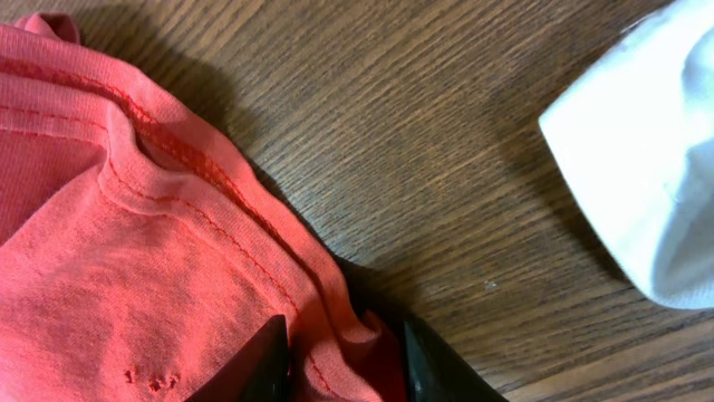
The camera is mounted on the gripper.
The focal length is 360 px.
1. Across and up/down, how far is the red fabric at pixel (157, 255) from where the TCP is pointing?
2 inches left, 1 inch up.
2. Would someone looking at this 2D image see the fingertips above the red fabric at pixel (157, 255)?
No.
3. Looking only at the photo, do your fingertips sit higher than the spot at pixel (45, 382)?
Yes.
